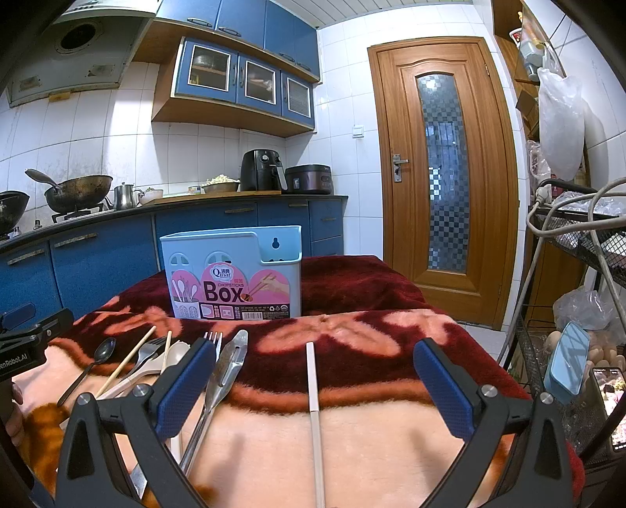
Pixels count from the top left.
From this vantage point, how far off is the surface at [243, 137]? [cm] About 142 centimetres
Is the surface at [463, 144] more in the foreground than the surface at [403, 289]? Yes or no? No
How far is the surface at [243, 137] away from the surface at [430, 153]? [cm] About 122 centimetres
